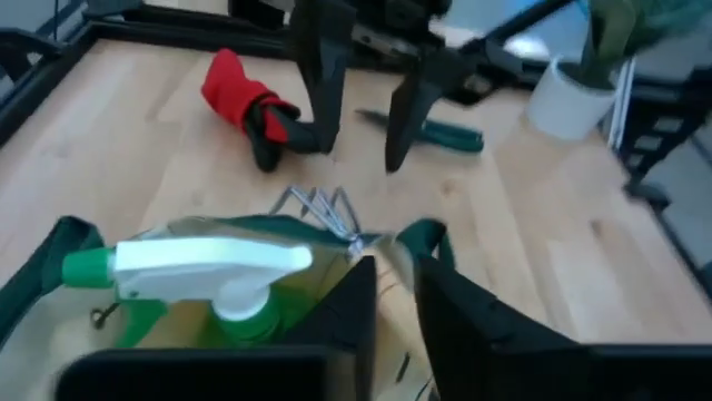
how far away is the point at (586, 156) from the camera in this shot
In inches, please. Along the camera's viewing axis, the point at (586, 156) is 19.1 in out.
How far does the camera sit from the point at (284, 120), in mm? In this image, the depth of the point at (284, 120) is roughly 368 mm.
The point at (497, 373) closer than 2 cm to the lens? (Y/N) N.
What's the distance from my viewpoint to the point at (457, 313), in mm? The point at (457, 313) has a depth from the camera of 70 mm.
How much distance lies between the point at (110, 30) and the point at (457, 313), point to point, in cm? The 3D distance between the point at (110, 30) and the point at (457, 313) comes to 60.8 cm.
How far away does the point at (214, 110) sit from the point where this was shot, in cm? Along the camera's viewing axis, the point at (214, 110) is 43.7 cm out.
